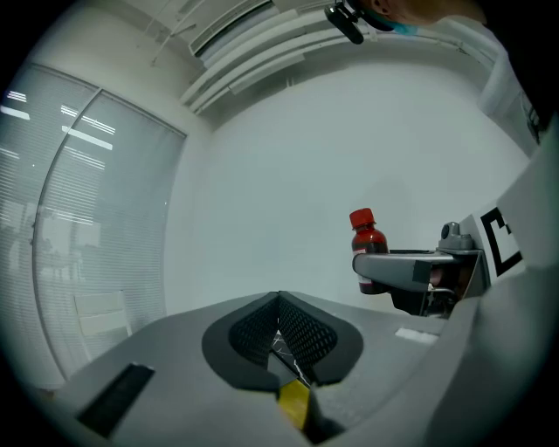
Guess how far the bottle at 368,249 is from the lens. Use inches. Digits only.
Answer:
5.1
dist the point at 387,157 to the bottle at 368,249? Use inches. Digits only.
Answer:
26.0
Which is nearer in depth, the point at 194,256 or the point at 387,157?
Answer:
point at 387,157
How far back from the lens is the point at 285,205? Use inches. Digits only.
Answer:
28.7
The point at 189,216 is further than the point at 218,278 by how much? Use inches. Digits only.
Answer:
10.9
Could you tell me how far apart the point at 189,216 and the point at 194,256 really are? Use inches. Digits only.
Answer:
15.4
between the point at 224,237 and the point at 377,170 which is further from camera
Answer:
point at 224,237
